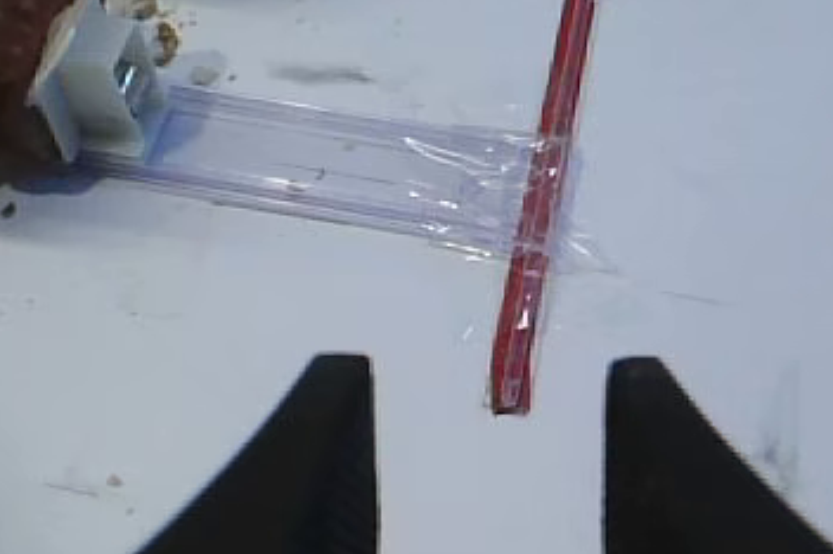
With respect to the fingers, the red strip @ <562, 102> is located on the right.
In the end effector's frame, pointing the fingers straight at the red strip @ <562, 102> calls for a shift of 2.4 cm to the right and 5.1 cm down.
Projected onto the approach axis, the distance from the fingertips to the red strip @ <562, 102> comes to 23.6 cm.
